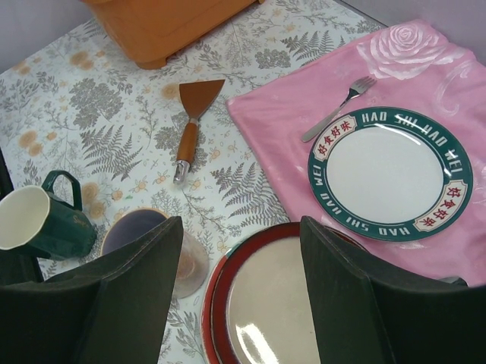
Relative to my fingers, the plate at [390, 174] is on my right.
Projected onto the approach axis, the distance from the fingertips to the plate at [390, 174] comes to 18.8 cm.
